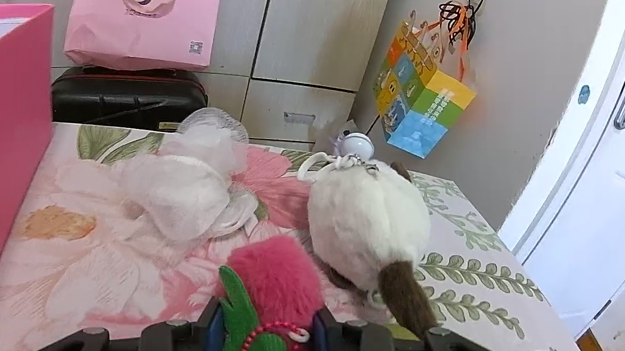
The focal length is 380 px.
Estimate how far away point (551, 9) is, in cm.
45.0
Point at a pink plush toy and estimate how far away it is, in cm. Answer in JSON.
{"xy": [274, 280], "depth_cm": 13.0}
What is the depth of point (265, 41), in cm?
91.5
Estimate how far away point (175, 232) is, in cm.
20.3
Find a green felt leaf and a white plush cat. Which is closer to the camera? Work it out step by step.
Green felt leaf: pixel (239, 318), depth: about 12.9 cm
White plush cat: pixel (366, 224), depth: about 19.0 cm
Compare the depths: 12.9 < 19.0
Closer to the camera: green felt leaf
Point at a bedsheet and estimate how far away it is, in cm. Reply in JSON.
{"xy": [106, 260], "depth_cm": 19.4}
